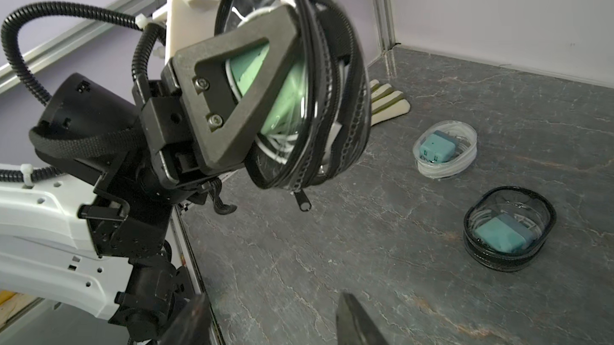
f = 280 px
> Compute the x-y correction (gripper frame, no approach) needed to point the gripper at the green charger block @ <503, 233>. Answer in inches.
11.1 in to the right, 6.0 in down.
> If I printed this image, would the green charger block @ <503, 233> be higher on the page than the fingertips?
Yes.
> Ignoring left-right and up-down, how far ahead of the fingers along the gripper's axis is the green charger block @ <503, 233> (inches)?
Roughly 8.2 in.
